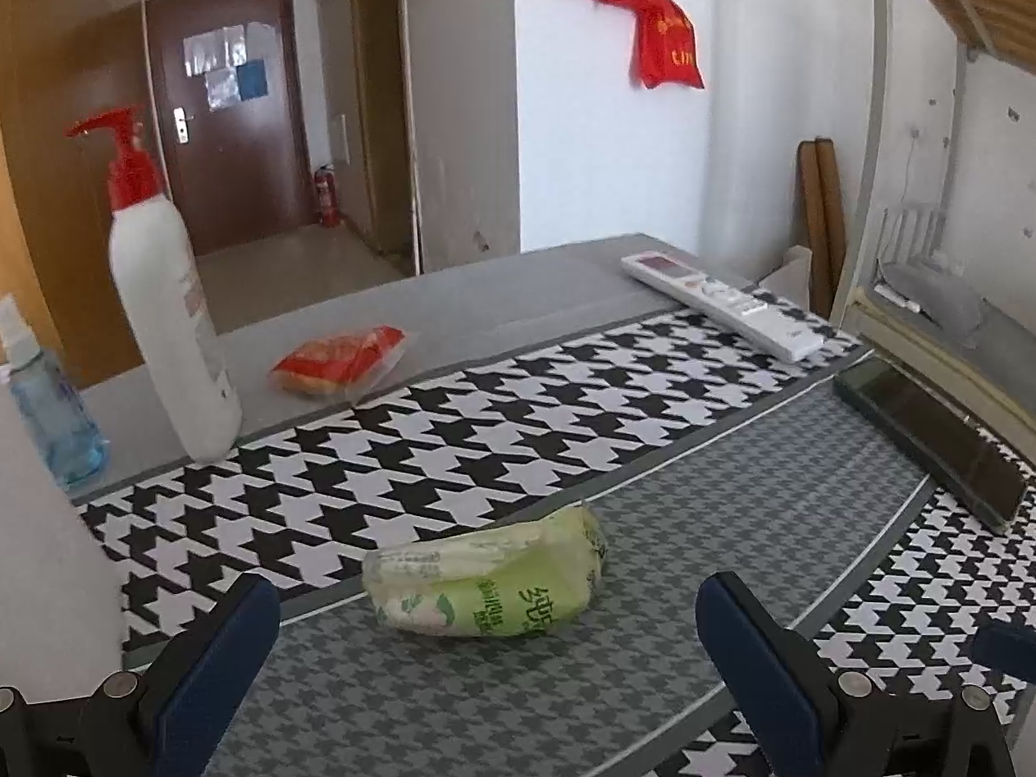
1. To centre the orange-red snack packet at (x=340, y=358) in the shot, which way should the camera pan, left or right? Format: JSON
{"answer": "left"}
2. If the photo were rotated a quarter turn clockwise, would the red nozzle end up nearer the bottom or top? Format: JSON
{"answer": "top"}
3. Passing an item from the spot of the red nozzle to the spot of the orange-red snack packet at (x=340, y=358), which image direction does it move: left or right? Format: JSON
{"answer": "right"}
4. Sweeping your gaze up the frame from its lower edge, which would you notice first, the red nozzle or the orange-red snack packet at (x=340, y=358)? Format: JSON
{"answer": "the orange-red snack packet"}
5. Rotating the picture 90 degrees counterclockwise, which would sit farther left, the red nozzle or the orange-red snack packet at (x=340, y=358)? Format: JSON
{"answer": "the red nozzle"}
